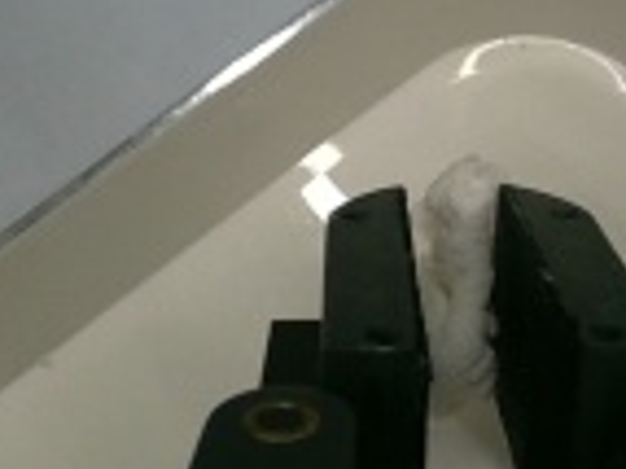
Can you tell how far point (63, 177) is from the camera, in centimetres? 15.1 centimetres.
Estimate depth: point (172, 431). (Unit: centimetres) Looks like 12.6 centimetres.
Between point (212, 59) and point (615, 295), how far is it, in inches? About 3.7 inches.
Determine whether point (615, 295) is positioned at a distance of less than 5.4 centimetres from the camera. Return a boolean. False
